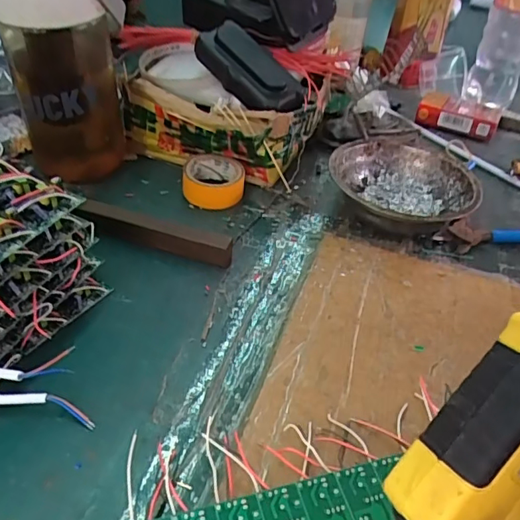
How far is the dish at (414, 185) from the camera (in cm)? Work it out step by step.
Endpoints: (328, 163), (482, 200)
Actual size: about 14.0 cm
Apparent size = sqrt((482 - 328)^2 + (200 - 163)^2) = 158 px
Focal length: about 510 px
Depth = focal length * actual size / apparent size = 510 * 14.0 / 158 = 45.2 cm
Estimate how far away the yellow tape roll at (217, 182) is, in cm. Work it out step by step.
Endpoints: (181, 182), (244, 182)
Actual size: about 5.6 cm
Apparent size = 244 - 181 = 63 px
Depth = focal length * actual size / apparent size = 510 * 5.6 / 63 = 45.3 cm
